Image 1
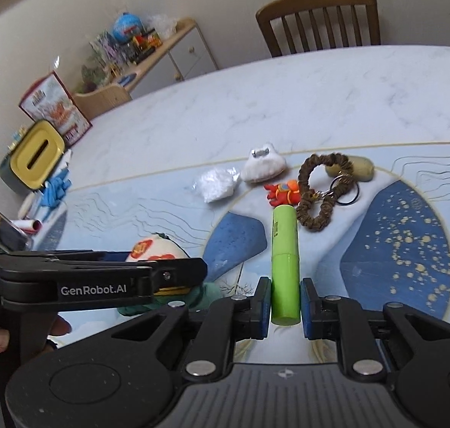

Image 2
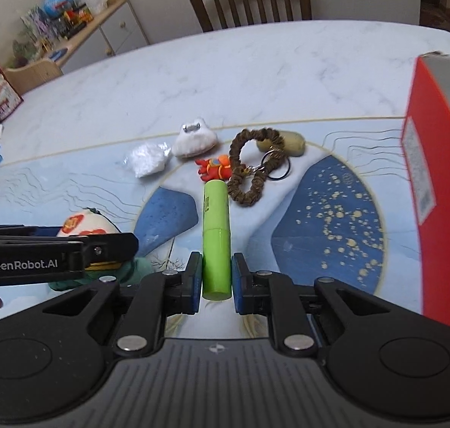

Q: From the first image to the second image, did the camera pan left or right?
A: right
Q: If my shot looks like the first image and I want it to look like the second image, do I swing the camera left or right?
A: right
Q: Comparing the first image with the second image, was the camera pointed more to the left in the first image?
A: yes
